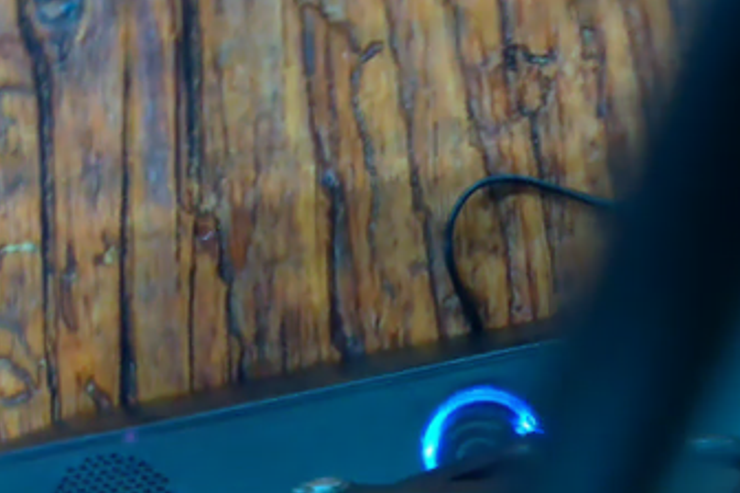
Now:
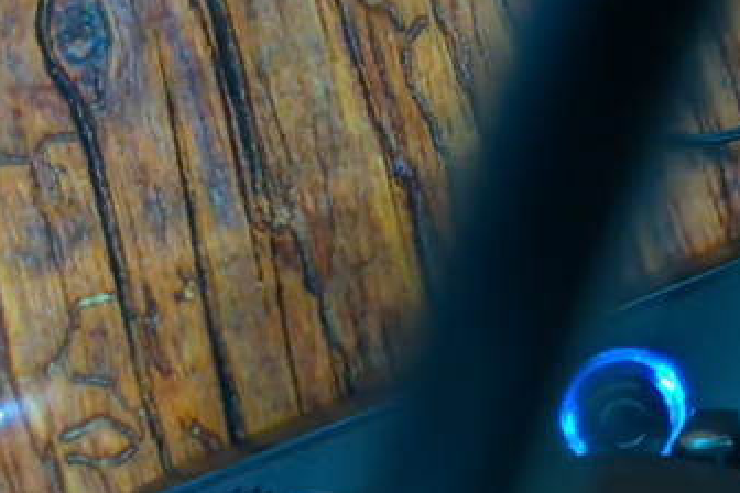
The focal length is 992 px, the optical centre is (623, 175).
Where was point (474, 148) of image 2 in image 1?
[402, 173]
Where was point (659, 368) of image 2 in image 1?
[523, 415]
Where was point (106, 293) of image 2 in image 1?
[31, 243]
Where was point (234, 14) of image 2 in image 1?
[203, 6]
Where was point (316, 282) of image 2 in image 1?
[228, 270]
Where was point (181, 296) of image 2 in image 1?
[101, 259]
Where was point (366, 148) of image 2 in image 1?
[301, 154]
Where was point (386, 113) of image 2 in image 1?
[326, 124]
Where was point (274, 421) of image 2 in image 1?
[164, 393]
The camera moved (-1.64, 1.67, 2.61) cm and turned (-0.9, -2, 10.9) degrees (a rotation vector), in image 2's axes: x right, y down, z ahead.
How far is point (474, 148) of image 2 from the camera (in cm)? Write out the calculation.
Same point in image 1: (402, 173)
Lens distortion: small
Corrected for the turn = (402, 173) rotated by (0.9, 2, -10.9) degrees = (440, 196)
Shift in y = 196 - 148 = 48 px
Pixels from centre = 196 - 175 = 21 px
Depth = (focal length × move down - pixels from centre × move ahead) / shift = (992 × 1.67 - 21 × 2.61) / 48 = (1656.64 - 54.81) / 48 = 1601.83 / 48 = 33.4 cm
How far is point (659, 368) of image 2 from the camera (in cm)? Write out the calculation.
Same point in image 1: (523, 415)
Lens distortion: small
Corrected for the turn = (523, 415) rotated by (0.9, 2, -10.9) degrees = (603, 409)
Shift in x = 603 - 659 = -56 px
Pixels from centre = 603 - 623 = -20 px
Depth = (focal length × move right - pixels from centre × move ahead) / shift = (992 × (-1.64) - (-20) × 2.61) / (-56) = (-1626.88 - (-52.2)) / (-56) = -1574.68 / (-56) = 28.1 cm
